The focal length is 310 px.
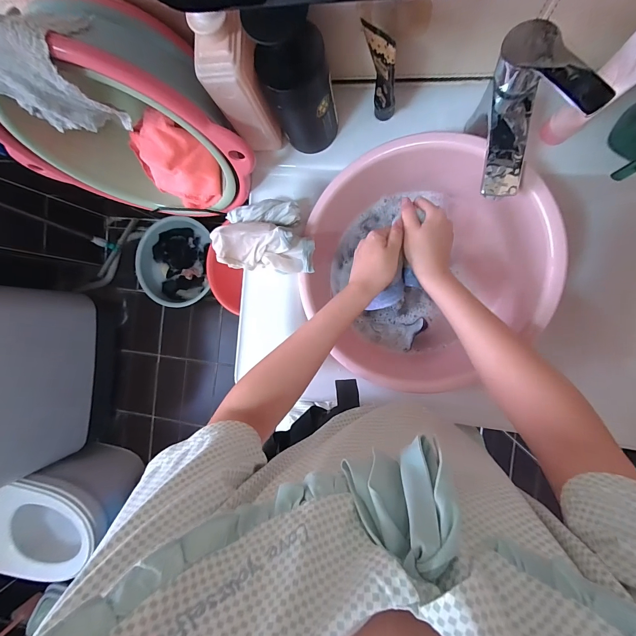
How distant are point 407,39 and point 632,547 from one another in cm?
52.0

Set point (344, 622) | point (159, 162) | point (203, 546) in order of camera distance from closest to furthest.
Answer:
1. point (344, 622)
2. point (203, 546)
3. point (159, 162)

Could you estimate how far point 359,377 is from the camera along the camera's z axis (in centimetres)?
47.4

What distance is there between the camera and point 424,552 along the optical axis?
0.567 ft

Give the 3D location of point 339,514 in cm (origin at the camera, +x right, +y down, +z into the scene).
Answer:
(1.4, 13.2, 20.8)

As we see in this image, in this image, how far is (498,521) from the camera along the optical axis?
20.9 cm

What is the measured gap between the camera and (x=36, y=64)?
1.013ft

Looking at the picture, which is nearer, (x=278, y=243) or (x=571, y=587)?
(x=571, y=587)

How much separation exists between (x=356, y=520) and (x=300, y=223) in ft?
1.387

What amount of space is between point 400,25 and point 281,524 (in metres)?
0.522

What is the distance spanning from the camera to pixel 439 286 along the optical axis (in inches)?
14.77

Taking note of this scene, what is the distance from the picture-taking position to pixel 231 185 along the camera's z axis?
511 mm

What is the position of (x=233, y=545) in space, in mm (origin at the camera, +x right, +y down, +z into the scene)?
(-53, 141, 192)

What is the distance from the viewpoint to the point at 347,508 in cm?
21.3

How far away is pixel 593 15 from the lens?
0.365 metres

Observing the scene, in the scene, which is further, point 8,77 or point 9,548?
point 9,548

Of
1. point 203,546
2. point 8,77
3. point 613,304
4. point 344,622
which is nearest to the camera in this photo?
point 344,622

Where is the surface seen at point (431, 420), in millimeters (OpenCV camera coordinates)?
(135, 121, 369)

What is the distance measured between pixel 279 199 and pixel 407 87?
0.252 m

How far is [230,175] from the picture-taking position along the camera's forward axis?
1.584ft

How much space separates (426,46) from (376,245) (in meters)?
0.257

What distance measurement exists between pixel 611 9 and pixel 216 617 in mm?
660

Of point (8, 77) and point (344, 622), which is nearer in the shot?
point (344, 622)
